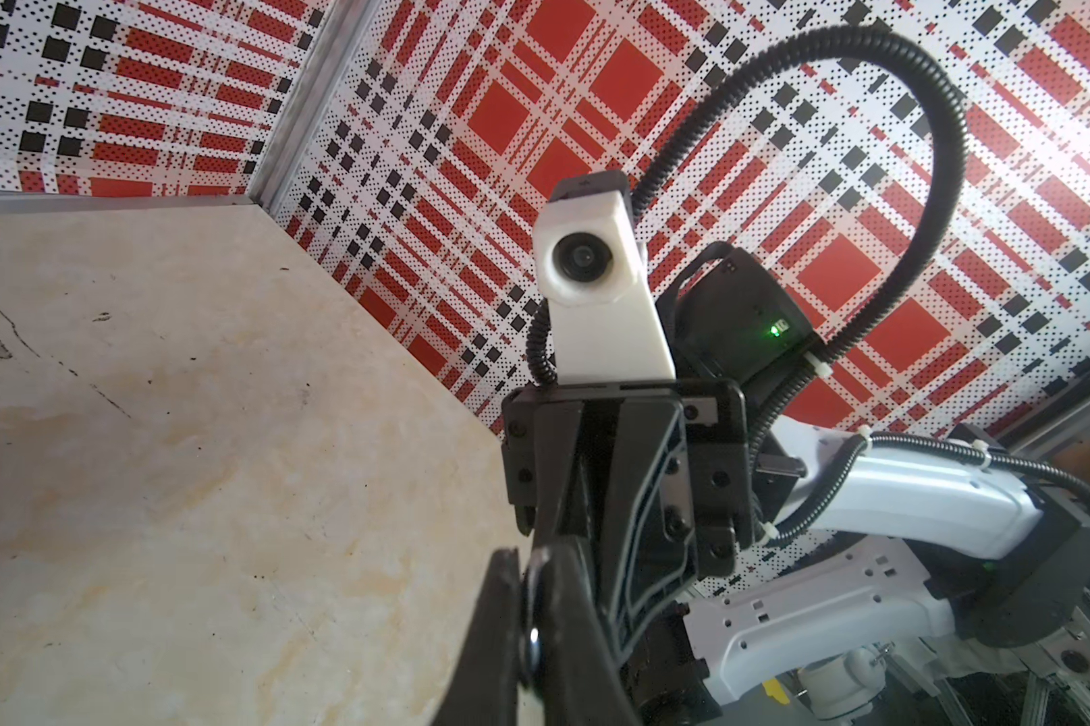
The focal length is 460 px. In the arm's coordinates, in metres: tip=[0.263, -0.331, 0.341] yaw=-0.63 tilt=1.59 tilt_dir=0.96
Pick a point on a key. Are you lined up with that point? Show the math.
Key: pixel (533, 646)
Where the gripper would land, going straight down: below the picture
Gap right in the picture ≈ -0.006 m
Gap up in the picture ≈ -0.019 m (measured in the arm's xy plane; from this camera angle, the point appears above the landing spot)
Picture right, in the arm's axes = (cos(yaw), sin(yaw)) = (cos(-0.63), sin(-0.63)) = (0.808, -0.589)
Picture up, in the arm's axes = (-sin(yaw), cos(yaw)) = (0.589, 0.808)
Move = gap right × picture right + gap up × picture up = -0.006 × (0.808, -0.589) + (-0.019) × (0.589, 0.808) = (-0.016, -0.012) m
Target = tip + move = (0.263, -0.331) + (-0.016, -0.012) = (0.247, -0.343) m
Distance to move = √((-0.016)² + (-0.012)²) = 0.02000 m
Lined up (within 0.02 m)? 0.02000 ≥ 0.02, so no
